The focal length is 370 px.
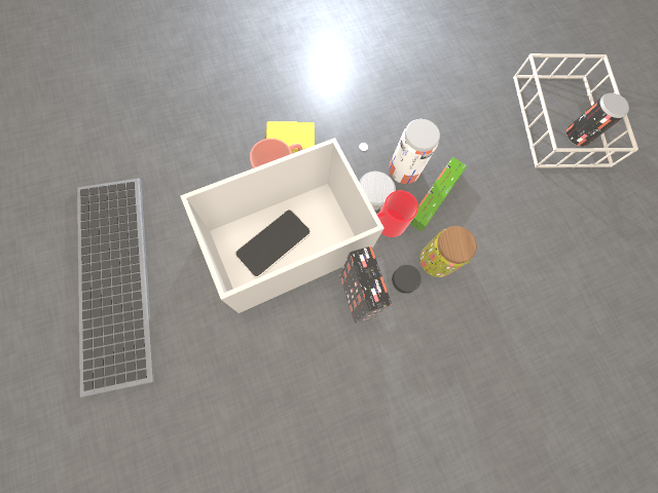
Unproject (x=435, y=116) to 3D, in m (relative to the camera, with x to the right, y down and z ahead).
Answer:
(0.268, -0.327, 0.938)

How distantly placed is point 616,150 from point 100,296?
45.44 inches

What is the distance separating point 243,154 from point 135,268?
0.34 metres

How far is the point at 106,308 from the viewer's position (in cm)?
73.1

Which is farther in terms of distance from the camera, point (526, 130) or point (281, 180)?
point (526, 130)

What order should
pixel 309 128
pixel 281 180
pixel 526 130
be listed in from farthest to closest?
1. pixel 526 130
2. pixel 309 128
3. pixel 281 180

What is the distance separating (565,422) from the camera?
73.7cm

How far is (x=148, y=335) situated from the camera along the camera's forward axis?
0.72 meters

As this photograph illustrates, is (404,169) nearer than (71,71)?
Yes

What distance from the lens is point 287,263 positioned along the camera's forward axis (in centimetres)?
79.6

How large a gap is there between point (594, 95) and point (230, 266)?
3.402ft

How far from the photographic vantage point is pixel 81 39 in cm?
94.1

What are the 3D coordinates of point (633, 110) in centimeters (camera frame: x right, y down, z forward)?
(80.4, -35.9, 98.3)

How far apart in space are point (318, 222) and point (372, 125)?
11.46 inches

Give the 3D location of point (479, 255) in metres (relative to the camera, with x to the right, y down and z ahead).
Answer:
(0.336, 0.020, 0.832)

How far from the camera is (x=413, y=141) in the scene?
2.405ft

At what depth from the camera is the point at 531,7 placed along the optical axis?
3.519ft

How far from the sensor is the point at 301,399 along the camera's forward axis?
720mm

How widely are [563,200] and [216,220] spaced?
80.4cm

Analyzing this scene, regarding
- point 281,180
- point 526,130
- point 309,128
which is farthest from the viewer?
point 526,130

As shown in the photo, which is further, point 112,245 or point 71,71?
point 71,71

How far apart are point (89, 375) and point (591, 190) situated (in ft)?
3.81

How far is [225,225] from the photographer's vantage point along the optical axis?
0.81 meters
